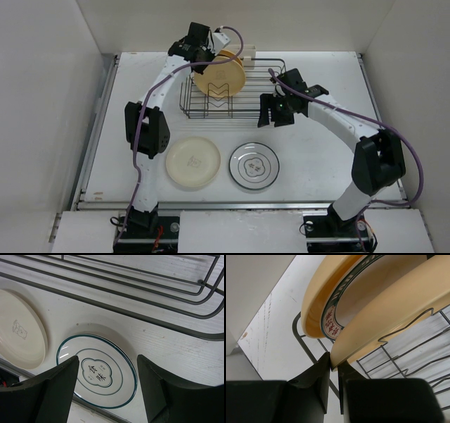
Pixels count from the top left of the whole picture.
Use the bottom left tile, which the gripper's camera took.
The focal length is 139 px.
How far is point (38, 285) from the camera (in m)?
0.267
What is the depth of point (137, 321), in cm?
22.7
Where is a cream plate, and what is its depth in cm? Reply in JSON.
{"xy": [21, 335], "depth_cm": 34.1}
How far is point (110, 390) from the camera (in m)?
0.297
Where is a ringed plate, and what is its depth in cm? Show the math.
Location: (101, 349)
Opposite edges: (76, 335), (121, 406)
Span in pixels = sqrt((121 - 76)^2 + (406 - 335)^2) = 84 px
Real span ≈ 17.3 cm
Depth = focal length * real span / span in pixels = 139 * 17.3 / 84 = 28.6 cm
